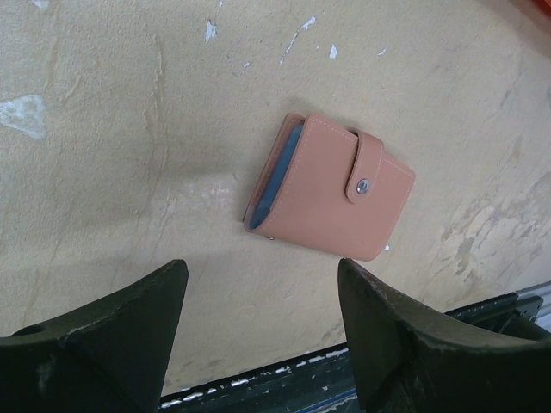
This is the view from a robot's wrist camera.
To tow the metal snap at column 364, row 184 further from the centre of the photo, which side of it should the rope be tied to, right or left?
right
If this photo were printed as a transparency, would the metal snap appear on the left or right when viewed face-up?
right
